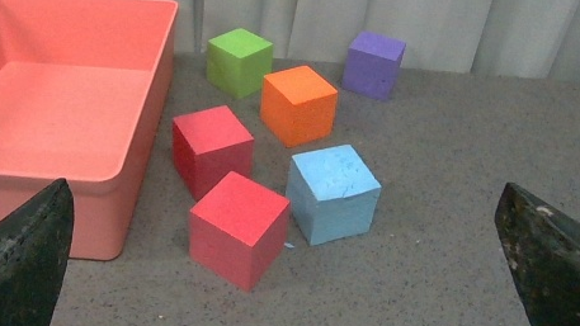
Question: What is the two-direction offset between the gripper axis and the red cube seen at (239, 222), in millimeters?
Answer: 5 mm to the left, 204 mm down

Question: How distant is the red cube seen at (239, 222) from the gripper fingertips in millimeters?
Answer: 297 mm

